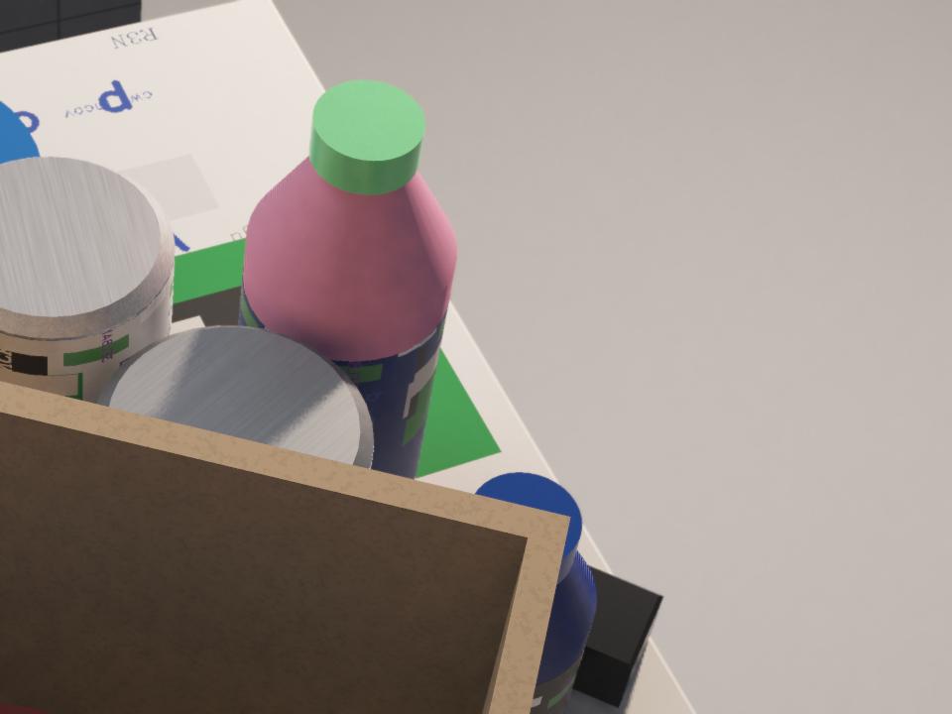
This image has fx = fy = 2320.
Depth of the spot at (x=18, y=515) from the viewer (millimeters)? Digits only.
554
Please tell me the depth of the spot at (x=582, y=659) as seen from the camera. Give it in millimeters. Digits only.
684
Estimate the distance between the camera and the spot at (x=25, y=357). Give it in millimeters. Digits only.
612
